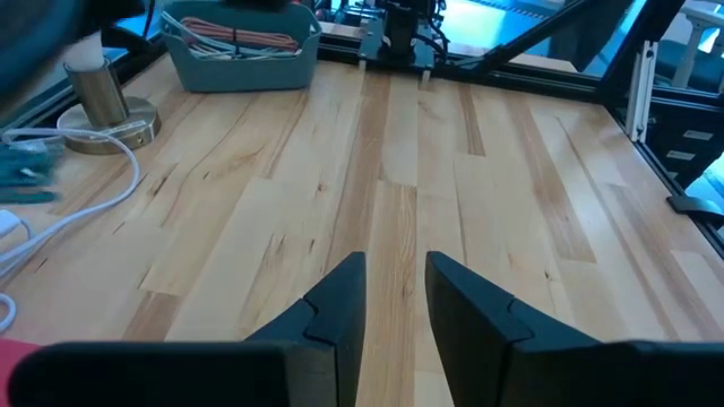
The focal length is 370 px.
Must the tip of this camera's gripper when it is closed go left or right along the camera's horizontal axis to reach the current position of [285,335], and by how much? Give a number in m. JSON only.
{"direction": "left", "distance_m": 0.023}

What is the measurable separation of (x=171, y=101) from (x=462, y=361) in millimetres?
662

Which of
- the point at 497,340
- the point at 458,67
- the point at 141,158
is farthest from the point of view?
the point at 458,67

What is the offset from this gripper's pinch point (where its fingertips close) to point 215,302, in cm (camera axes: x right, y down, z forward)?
(-14.9, 7.0, 23.0)

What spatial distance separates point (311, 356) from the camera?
4.4 centimetres

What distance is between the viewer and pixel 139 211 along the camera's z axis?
0.418 meters

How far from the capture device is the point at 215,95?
0.633m

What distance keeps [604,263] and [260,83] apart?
55.8 centimetres

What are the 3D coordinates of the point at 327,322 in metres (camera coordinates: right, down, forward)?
(-0.007, 0.021, 0.065)

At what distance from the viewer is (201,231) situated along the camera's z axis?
16.22 inches

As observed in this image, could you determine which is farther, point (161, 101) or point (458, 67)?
point (458, 67)

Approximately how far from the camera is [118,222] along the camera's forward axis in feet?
1.321

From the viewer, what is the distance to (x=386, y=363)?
313 millimetres

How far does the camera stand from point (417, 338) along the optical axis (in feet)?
1.104

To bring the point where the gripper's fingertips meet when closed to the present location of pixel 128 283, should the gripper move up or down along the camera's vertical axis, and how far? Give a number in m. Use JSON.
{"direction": "down", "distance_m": 0.054}

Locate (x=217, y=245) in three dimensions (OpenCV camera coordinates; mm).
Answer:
(-160, 43, 398)

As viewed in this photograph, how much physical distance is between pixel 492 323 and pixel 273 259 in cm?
34.9

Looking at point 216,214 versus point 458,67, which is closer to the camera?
point 216,214

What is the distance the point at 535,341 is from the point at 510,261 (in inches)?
15.69

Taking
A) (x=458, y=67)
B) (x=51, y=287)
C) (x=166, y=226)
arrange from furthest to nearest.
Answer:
(x=458, y=67) → (x=166, y=226) → (x=51, y=287)

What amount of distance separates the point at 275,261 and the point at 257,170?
0.165 metres

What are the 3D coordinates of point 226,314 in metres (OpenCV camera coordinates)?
(-0.125, 0.098, 0.331)

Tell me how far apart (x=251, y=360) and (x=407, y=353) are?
314mm

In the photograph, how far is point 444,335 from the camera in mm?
91

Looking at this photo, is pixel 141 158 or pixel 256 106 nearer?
pixel 141 158

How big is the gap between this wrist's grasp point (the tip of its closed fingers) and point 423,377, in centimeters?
23.7

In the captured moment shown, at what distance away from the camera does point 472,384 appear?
75 mm
